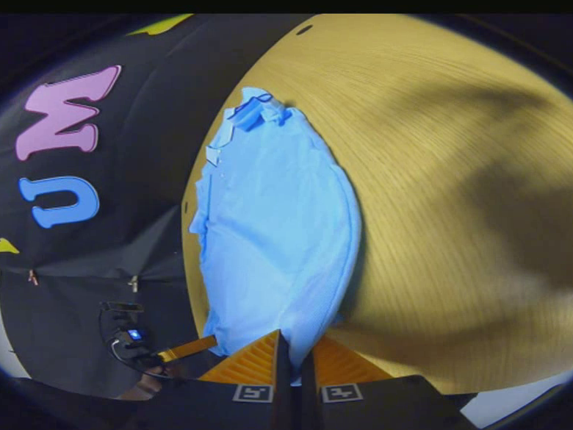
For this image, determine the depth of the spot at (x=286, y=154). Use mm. About 233 millimetres.
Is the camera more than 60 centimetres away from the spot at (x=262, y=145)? no
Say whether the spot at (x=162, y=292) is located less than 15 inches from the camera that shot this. no
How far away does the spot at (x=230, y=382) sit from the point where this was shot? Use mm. I'd estimate 70 millimetres.
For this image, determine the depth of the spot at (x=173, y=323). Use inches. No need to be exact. I'd say 41 inches.
